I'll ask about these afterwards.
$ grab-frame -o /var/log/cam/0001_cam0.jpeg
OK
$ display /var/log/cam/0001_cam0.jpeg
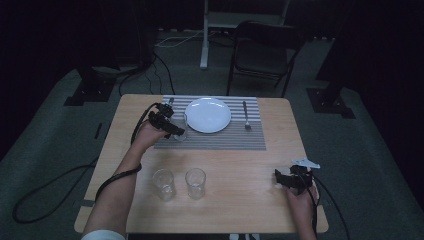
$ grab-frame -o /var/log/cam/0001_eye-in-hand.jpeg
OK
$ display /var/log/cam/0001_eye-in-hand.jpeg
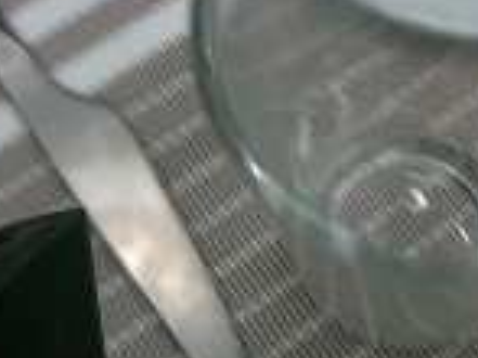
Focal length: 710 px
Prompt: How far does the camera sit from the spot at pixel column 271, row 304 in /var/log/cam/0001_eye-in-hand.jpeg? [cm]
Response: 18 cm

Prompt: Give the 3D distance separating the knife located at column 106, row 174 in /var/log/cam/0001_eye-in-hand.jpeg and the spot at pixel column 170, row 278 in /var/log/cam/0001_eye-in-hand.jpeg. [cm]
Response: 3 cm

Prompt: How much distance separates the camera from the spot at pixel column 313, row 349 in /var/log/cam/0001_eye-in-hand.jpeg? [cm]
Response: 17 cm

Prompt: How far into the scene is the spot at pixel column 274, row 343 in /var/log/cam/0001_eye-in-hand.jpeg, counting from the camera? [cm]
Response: 18 cm

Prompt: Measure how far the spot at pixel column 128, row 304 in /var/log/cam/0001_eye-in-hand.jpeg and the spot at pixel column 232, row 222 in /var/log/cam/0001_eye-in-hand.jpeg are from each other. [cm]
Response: 3 cm

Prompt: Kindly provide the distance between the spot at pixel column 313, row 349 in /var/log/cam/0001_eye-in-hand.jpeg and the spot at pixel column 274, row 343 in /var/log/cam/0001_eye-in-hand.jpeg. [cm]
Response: 1 cm

